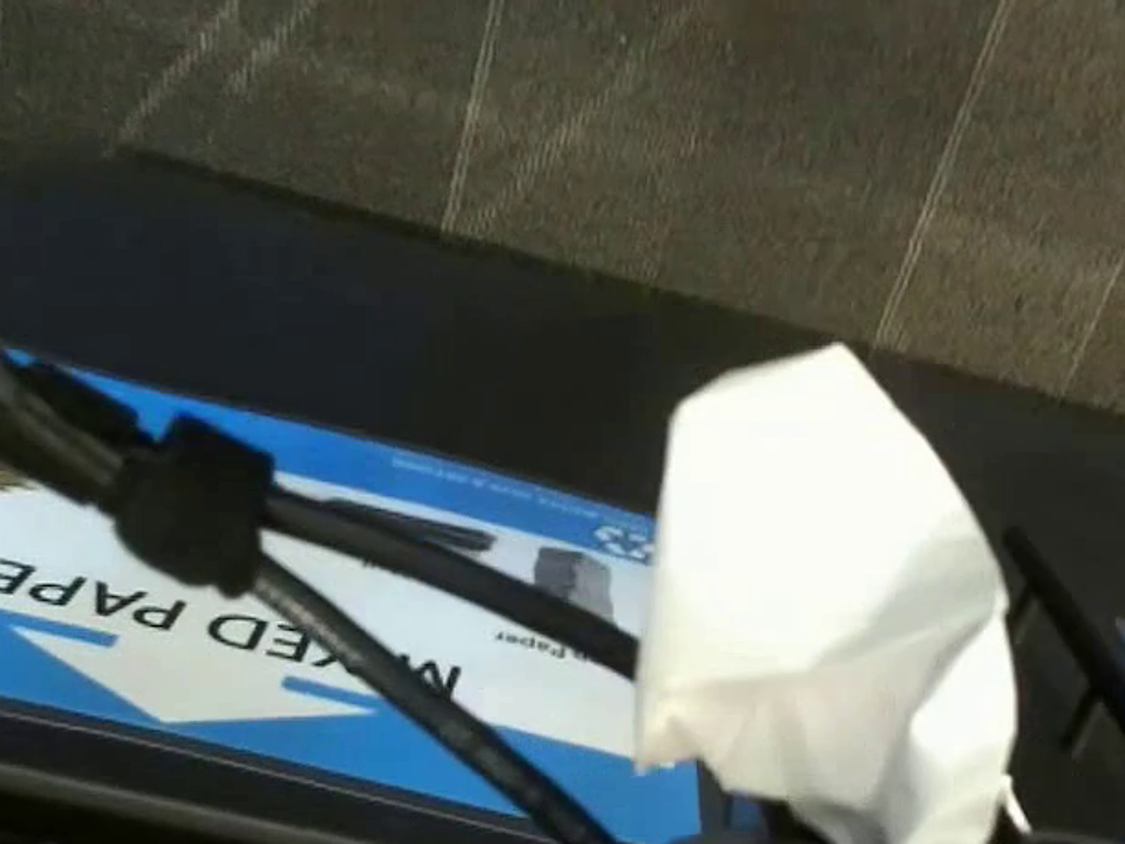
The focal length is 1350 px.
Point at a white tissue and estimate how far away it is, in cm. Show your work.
Pixel: (826, 681)
Endpoints: (705, 760), (1015, 708)
Apparent span = √((1015 - 705)² + (760 - 708)²) = 314 px
True span ≈ 3.1 cm
Depth = focal length × true span / apparent span = 1350 × 3.1 / 314 = 13.3 cm
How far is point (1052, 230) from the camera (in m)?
0.889
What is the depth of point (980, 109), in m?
0.856
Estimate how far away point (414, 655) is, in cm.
39.2
